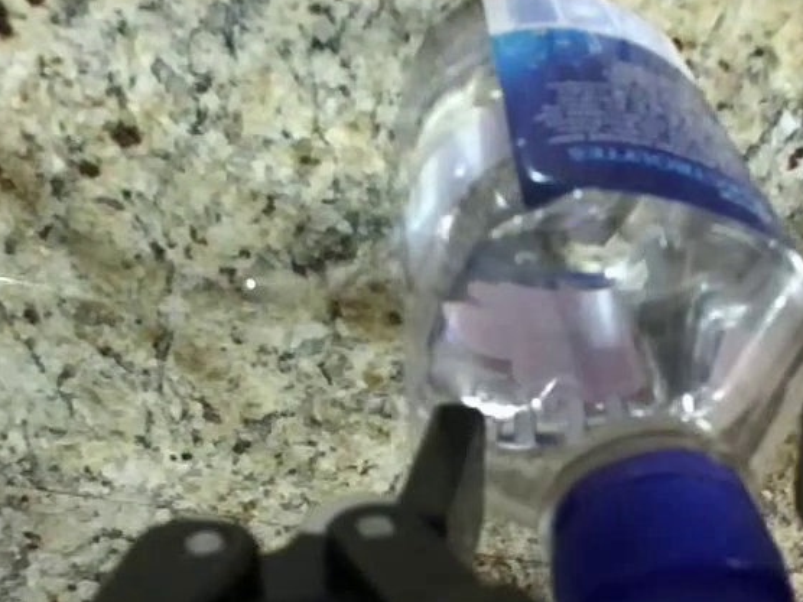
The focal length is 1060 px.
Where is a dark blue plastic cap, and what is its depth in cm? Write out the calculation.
Pixel: (670, 579)
Opposite edges: (552, 565), (783, 565)
Size in pixels = 783 - 552 = 231 px
Actual size: about 2.9 cm
Distance from the camera = focal length * actual size / size in pixels = 1060 * 2.9 / 231 = 13.3 cm
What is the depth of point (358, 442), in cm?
34.4
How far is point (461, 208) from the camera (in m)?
0.176
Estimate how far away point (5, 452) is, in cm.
33.9
